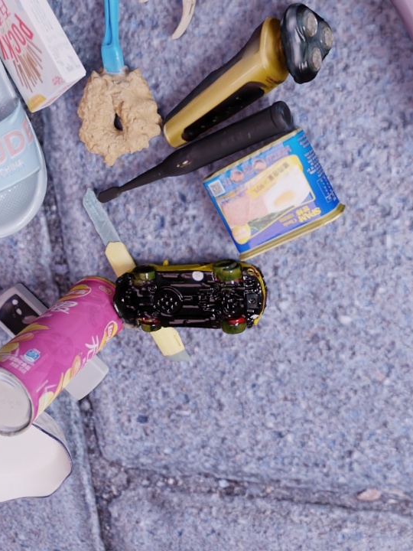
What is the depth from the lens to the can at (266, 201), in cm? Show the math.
Edges: (222, 221), (323, 170)
True span across the view ~ 10.1 cm
Span in the image = sqrt((323 - 222)**2 + (221 - 170)**2) = 113 px
Focal length ~ 700 px
Depth = focal length * true span / span in the image = 700 * 10.1 / 113 = 62.6 cm
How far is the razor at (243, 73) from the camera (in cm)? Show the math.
Edges: (163, 128), (332, 32)
True span across the view ~ 16.7 cm
Span in the image = sqrt((332 - 163)**2 + (128 - 32)**2) = 194 px
Depth = focal length * true span / span in the image = 700 * 16.7 / 194 = 60.3 cm
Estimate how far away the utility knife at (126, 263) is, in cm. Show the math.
Edges: (83, 196), (180, 360)
True span across the view ~ 20.0 cm
Span in the image = sqrt((180 - 83)**2 + (360 - 196)**2) = 191 px
Depth = focal length * true span / span in the image = 700 * 20.0 / 191 = 73.3 cm
